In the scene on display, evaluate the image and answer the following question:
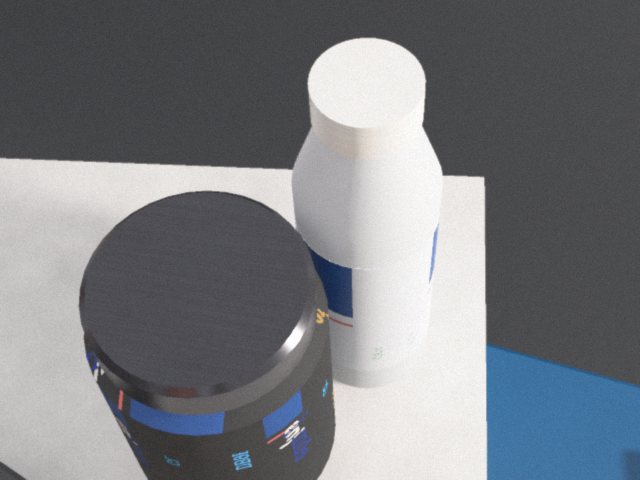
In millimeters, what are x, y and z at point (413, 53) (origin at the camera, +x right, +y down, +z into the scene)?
(65, -129, 729)

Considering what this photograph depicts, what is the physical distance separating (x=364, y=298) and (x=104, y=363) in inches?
3.38

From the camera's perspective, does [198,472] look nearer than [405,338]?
Yes

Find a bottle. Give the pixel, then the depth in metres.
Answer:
(370, 207), 0.286 metres

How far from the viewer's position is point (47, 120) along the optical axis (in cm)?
96.5

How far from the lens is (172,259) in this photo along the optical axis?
0.287m

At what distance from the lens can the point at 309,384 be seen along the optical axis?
0.956 feet

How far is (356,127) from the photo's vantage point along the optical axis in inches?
10.30

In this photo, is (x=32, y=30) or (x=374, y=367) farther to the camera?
(x=32, y=30)

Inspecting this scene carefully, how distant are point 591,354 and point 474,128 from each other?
1.061 feet

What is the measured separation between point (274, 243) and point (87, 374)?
0.130 metres

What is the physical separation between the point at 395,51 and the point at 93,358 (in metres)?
0.118

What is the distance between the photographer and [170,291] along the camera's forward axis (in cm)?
28.1

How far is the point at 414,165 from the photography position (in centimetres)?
28.4

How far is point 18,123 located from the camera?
98.7cm

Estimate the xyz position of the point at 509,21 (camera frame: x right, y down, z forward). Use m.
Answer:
(0.121, -0.140, 0.674)

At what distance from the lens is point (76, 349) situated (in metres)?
0.390

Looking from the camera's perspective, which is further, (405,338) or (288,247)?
(405,338)
